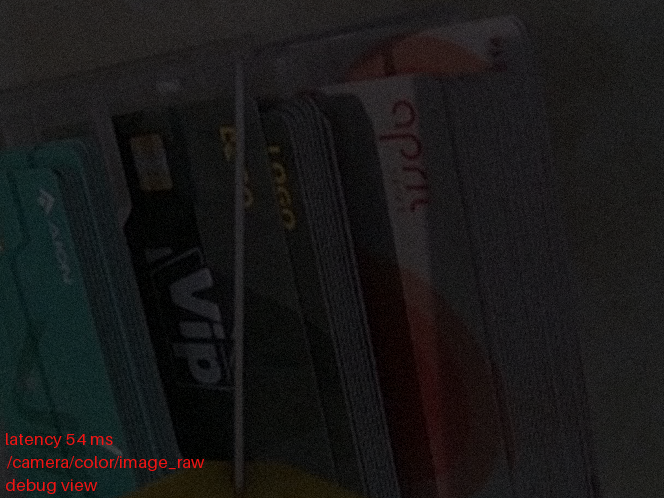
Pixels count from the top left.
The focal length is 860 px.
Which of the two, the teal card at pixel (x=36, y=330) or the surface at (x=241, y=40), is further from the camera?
the surface at (x=241, y=40)
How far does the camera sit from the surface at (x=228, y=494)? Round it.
8 centimeters
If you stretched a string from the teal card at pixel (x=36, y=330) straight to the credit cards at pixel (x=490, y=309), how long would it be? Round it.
9 centimeters
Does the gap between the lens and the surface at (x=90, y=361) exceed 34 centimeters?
no
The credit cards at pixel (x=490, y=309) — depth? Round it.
15 centimeters
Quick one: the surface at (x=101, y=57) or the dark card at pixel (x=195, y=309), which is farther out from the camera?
the surface at (x=101, y=57)
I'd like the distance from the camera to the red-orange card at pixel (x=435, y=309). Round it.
16 centimeters
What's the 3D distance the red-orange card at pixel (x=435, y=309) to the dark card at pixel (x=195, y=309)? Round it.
4 centimeters
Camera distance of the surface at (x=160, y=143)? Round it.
16 centimeters
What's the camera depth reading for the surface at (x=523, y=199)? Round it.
15 centimeters
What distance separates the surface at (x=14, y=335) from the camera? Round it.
17 centimeters
